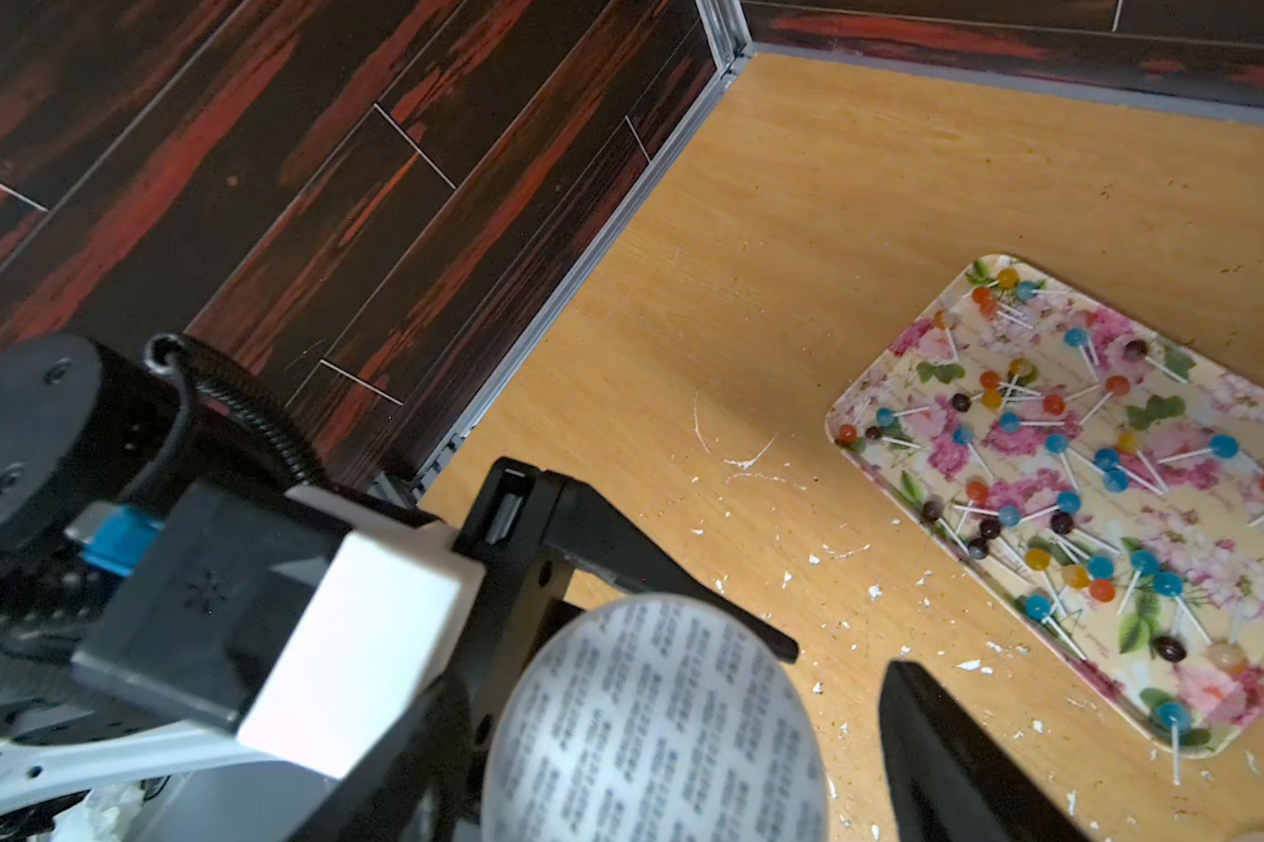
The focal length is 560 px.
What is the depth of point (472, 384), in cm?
75.1
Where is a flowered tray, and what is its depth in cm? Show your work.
Pixel: (1244, 565)
Edges: (1010, 604), (1225, 368)
Size in the image = √((1225 − 1010)² + (604 − 368)²) = 319 px
Actual size ≈ 21.3 cm
Depth = focal length × actual size / size in the image = 560 × 21.3 / 319 = 37.4 cm
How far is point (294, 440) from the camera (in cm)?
15.6
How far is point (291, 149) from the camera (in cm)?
50.9
